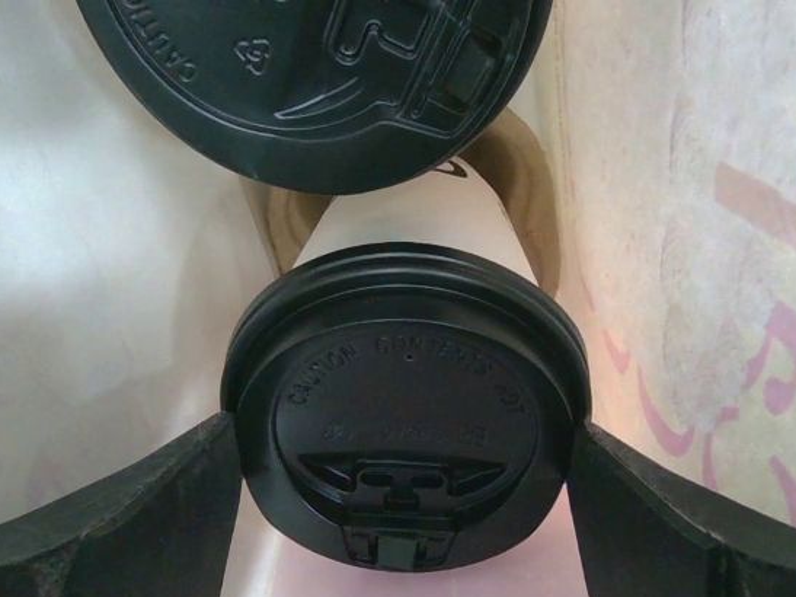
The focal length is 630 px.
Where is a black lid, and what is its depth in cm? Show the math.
Location: (405, 377)
Edges: (224, 381), (574, 431)
Size in the image = sqrt((574 - 224)**2 + (431 - 381)**2) = 354 px
Physical size ~ 7.5 cm
Depth = focal length * physical size / size in the image = 630 * 7.5 / 354 = 13.3 cm
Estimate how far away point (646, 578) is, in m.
0.098
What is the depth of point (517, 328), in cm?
12.5
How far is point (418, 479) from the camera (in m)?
0.143
